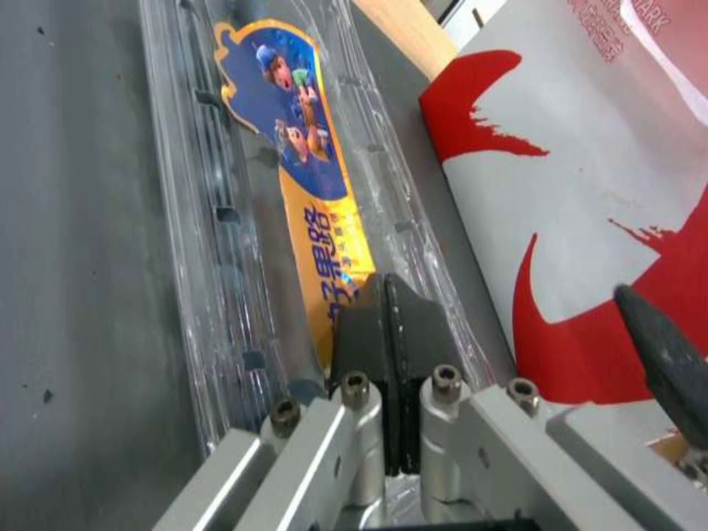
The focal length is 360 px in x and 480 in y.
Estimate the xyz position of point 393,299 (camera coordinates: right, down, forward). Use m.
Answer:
(0.014, 0.008, 0.131)

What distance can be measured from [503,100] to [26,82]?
11.85 inches

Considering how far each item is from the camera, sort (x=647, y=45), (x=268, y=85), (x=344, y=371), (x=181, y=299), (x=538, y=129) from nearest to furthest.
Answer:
(x=344, y=371) < (x=181, y=299) < (x=268, y=85) < (x=647, y=45) < (x=538, y=129)

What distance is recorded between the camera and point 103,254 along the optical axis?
106 mm

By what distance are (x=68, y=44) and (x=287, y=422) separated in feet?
0.407

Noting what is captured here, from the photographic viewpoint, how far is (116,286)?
0.105m

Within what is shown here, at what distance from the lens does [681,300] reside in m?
0.214

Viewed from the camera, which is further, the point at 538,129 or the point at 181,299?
the point at 538,129

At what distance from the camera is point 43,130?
0.107 metres

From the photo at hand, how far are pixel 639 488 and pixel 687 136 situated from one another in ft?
0.732

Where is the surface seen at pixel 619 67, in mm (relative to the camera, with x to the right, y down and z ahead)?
(177, -102, 238)

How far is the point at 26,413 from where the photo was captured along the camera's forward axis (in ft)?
0.268

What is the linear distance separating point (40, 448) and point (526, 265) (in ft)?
0.935

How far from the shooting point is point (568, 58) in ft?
0.859

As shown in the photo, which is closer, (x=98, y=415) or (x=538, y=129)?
(x=98, y=415)

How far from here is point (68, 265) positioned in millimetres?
98

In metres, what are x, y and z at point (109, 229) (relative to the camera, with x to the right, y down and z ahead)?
(-0.075, -0.009, 0.110)

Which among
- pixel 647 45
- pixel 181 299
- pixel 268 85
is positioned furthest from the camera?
pixel 647 45

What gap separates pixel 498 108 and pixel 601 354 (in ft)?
0.533

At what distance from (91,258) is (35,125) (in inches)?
1.40

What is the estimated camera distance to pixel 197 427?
107 millimetres

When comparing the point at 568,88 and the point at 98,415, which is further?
the point at 568,88

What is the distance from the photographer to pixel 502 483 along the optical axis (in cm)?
7.5
